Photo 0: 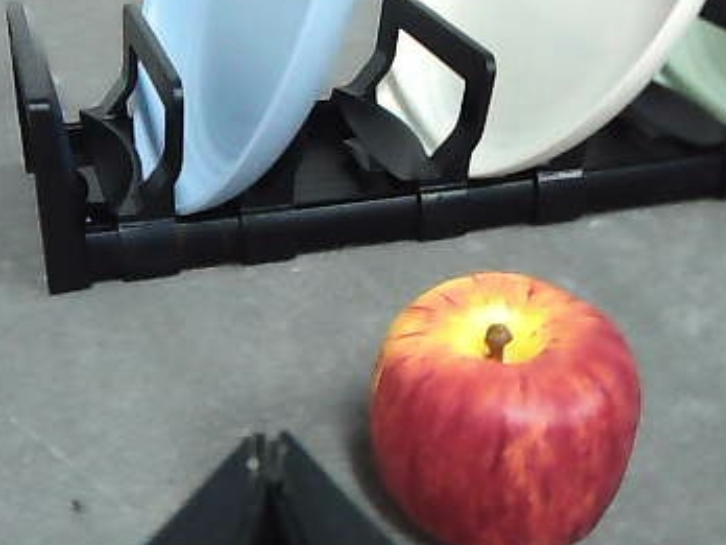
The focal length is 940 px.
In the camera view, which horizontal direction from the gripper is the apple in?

Right.

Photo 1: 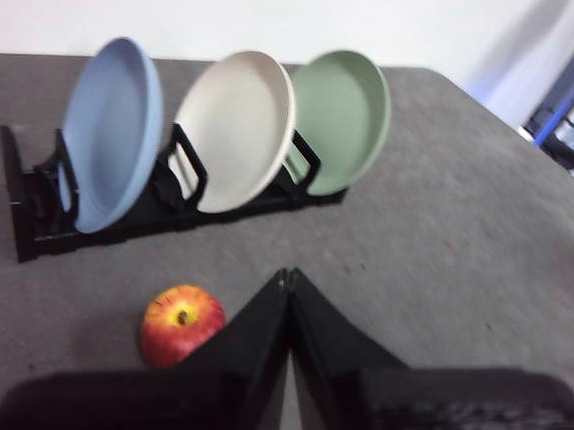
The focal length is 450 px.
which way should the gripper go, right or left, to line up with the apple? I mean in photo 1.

Left.

